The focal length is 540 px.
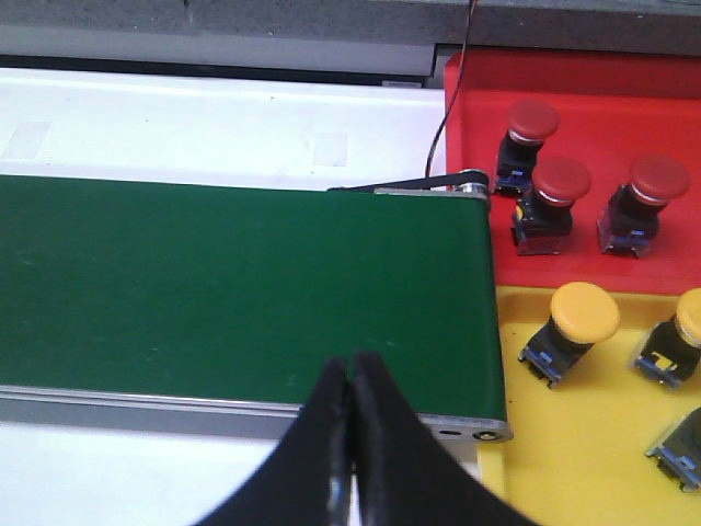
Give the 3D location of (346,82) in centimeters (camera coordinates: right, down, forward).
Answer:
(0.0, -16.7, 54.0)

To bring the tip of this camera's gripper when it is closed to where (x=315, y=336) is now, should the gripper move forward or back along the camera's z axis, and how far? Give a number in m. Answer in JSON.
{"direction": "forward", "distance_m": 0.195}

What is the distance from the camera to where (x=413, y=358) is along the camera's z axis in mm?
303

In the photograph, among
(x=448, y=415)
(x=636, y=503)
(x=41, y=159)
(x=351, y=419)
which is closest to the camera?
(x=351, y=419)

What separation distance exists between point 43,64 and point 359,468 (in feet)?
1.980

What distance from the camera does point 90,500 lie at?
329 mm

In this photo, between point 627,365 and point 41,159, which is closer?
point 627,365

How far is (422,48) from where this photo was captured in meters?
0.498

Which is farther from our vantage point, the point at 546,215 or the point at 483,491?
the point at 546,215

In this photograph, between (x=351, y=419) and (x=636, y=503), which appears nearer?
(x=351, y=419)

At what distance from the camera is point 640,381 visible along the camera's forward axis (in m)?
0.361

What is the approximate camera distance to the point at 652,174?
1.180ft

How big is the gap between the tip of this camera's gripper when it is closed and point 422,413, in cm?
18.2

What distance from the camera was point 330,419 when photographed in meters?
0.085

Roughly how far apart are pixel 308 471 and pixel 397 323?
247 millimetres

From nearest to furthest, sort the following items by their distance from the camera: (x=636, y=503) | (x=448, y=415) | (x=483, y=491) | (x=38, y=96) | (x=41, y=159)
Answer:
(x=483, y=491) < (x=448, y=415) < (x=636, y=503) < (x=41, y=159) < (x=38, y=96)

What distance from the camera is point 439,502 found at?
2.49 inches

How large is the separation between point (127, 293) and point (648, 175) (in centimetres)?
34.2

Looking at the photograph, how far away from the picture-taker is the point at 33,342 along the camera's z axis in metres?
0.312

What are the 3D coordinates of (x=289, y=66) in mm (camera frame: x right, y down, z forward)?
(-56, -180, 531)

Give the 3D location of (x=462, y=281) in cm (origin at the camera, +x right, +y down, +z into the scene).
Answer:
(7.1, 1.9, 32.9)

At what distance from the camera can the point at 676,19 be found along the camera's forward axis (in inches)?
17.23

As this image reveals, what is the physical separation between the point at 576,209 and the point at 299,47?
287 mm

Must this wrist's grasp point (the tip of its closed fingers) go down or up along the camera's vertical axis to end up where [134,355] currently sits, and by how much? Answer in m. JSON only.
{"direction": "down", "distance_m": 0.027}

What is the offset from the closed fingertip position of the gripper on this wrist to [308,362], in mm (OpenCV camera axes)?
(-25, 31, 186)

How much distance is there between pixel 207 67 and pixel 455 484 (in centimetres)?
54.2

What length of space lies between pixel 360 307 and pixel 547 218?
158 millimetres
